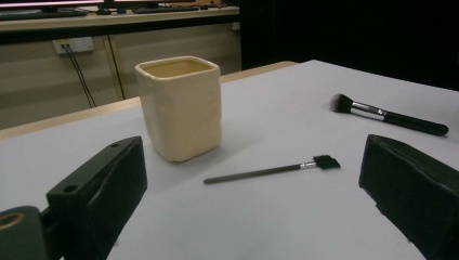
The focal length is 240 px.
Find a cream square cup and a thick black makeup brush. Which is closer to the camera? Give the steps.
Cream square cup: pixel (179, 107), depth: about 24.8 cm
Thick black makeup brush: pixel (387, 114), depth: about 36.9 cm
Depths: 24.8 < 36.9
Closer to the camera: cream square cup
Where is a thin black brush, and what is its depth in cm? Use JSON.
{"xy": [271, 171], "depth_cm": 27.4}
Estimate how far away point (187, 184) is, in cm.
25.8
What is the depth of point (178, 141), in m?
0.268
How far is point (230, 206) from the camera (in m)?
0.232
